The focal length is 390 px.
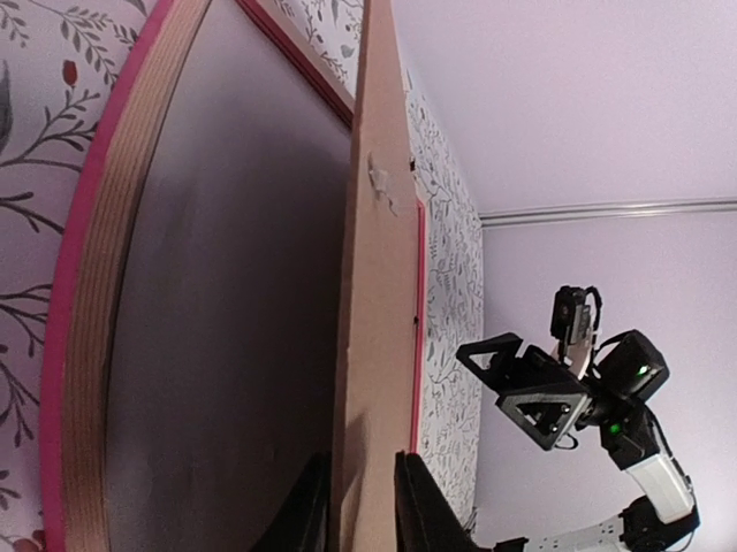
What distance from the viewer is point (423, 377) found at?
43.7 centimetres

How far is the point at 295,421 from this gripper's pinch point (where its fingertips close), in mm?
123

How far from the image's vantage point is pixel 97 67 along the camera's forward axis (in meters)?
0.107

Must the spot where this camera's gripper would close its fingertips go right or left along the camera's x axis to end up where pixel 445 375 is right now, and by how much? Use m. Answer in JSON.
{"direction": "right", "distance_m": 0.111}

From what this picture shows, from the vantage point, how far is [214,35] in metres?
0.153

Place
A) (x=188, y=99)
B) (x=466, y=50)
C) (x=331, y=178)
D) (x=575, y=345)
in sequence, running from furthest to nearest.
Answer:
(x=466, y=50) > (x=575, y=345) > (x=331, y=178) > (x=188, y=99)

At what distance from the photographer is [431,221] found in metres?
0.499

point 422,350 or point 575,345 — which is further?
point 422,350

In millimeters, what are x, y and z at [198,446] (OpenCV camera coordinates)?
(-69, 74, 143)

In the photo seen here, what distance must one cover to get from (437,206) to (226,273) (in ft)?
1.327

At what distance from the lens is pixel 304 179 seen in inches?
8.95

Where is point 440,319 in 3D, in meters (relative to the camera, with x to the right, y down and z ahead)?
(0.100, 0.064, 0.510)

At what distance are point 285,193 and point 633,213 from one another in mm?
963

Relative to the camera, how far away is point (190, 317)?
147 millimetres

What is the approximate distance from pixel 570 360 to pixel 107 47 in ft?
1.394

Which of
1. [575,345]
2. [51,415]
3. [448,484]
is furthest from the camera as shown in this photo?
[448,484]

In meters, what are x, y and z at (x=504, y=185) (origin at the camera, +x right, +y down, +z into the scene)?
(0.314, -0.191, 0.830)

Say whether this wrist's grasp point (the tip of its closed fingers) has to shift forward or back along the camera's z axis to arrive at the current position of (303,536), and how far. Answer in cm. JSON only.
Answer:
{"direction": "back", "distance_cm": 3.5}

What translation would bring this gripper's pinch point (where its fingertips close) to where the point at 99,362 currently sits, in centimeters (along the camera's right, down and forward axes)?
(-8.7, -2.2, 1.2)

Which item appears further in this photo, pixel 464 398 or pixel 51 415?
pixel 464 398

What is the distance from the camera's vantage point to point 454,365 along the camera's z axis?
58.3 cm

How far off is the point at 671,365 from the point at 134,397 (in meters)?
1.026

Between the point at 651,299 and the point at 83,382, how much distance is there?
1.037 metres

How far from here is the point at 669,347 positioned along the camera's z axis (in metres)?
0.731

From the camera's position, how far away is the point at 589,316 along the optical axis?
1.111ft

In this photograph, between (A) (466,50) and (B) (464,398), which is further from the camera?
(B) (464,398)

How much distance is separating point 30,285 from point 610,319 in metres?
1.007
